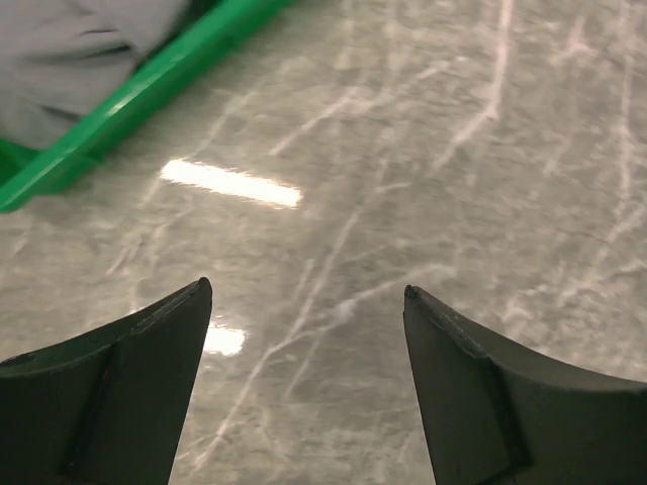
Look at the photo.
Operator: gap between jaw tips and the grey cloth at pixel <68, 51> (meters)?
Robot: 0.197
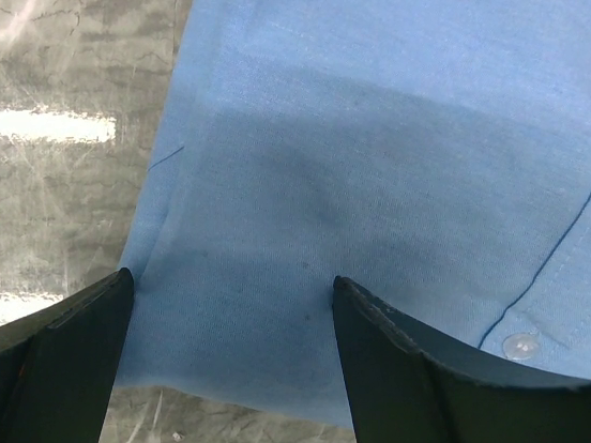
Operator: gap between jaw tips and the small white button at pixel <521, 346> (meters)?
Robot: 0.134
